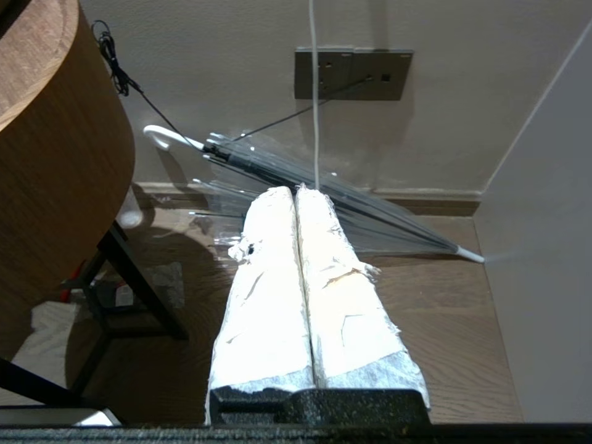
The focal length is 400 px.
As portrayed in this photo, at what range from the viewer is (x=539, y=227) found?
2.212 ft

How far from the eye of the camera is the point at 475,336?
784mm

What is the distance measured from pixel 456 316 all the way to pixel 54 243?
731 millimetres

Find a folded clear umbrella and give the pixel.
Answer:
[343, 209]

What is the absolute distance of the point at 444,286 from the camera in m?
0.84

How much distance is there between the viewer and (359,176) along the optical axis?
2.828 ft

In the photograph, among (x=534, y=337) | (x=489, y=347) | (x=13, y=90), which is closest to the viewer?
(x=13, y=90)

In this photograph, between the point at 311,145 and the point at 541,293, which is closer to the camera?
the point at 541,293

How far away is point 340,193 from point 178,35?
1.347ft

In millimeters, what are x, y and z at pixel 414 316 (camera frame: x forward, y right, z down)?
(806, 232, 187)

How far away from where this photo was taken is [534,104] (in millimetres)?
687

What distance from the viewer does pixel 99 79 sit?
0.34 m

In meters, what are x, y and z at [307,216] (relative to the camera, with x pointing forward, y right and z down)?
(0.107, 0.003, -0.002)

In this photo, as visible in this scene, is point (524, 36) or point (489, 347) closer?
point (524, 36)

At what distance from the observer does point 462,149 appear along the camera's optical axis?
0.78 meters

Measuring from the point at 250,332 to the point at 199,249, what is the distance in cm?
83.0

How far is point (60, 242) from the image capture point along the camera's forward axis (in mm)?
320

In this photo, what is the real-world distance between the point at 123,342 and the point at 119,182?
0.50m
